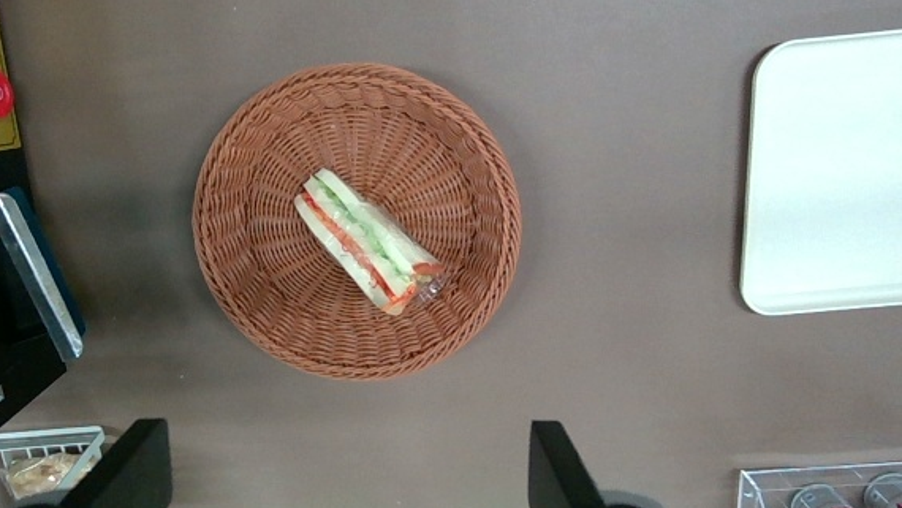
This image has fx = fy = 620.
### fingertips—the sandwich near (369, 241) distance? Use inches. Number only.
13.7

